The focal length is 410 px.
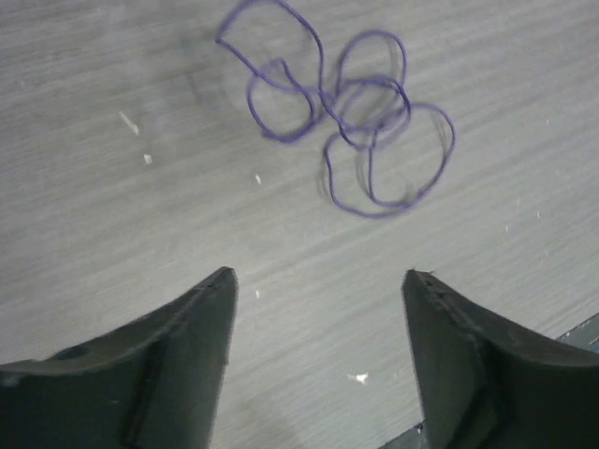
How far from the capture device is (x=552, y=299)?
0.38 meters

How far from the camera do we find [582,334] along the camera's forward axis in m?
0.43

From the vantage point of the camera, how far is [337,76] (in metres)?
0.21

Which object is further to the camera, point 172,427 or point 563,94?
point 563,94

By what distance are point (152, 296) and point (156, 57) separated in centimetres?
12.3

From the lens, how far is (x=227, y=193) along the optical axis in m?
0.22

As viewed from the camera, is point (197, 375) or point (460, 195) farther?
point (460, 195)

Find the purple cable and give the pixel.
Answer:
(349,112)

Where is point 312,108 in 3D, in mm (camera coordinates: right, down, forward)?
(7, -62, 218)

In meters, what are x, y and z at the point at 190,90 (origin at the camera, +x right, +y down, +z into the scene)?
(-0.051, -0.063, 0.194)

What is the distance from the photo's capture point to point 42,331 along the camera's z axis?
0.21m

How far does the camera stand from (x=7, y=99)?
173 millimetres

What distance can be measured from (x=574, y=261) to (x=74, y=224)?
1.335ft

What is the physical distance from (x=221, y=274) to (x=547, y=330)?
0.40 meters

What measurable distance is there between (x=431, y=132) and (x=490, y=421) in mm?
209

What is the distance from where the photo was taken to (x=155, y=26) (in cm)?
17.9

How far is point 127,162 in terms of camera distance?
0.20 metres

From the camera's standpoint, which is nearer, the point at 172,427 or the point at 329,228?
the point at 172,427
